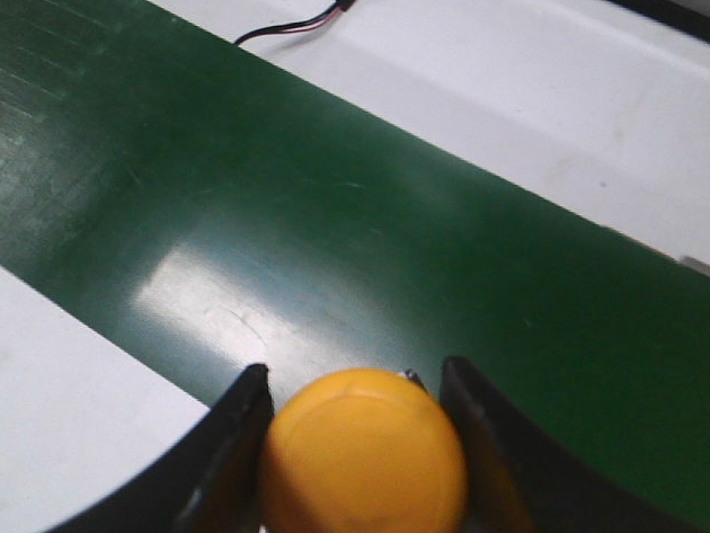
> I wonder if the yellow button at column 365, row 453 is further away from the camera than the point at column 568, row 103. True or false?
False
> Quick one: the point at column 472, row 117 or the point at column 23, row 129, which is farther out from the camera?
The point at column 472, row 117
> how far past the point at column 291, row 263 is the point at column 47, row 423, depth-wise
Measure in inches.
2 inches
